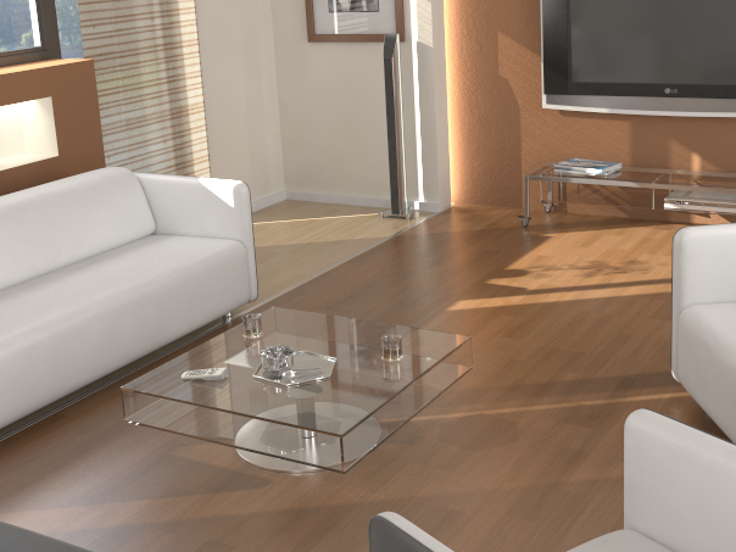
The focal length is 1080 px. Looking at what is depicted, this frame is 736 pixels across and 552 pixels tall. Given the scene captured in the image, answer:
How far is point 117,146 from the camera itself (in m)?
6.14

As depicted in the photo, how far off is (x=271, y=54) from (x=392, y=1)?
102 centimetres

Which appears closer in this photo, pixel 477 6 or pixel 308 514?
pixel 308 514

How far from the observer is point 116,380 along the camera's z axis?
15.0ft

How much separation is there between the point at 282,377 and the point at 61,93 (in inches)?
104

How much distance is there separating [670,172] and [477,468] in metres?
3.18

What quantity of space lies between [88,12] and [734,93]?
142 inches

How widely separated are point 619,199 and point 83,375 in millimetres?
3414

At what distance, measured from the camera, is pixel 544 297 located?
5297 millimetres

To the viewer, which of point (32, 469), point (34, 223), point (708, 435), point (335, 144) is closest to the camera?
point (708, 435)

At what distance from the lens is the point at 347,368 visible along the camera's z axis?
12.4 feet

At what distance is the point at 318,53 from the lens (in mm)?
7166

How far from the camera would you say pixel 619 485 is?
3.51 m

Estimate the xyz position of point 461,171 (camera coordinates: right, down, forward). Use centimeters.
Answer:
(62, -70, 715)

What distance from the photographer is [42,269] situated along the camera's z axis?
4.82 metres

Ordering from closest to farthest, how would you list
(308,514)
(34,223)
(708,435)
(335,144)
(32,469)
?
(708,435), (308,514), (32,469), (34,223), (335,144)

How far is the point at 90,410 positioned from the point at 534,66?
3676 millimetres

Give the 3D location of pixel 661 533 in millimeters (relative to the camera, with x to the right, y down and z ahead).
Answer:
(663, 580, 2490)

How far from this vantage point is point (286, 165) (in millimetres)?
7568

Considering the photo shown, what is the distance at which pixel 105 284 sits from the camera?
460cm

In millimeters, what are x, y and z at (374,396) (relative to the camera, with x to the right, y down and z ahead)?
(22, 390, 3541)

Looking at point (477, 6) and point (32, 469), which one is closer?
point (32, 469)
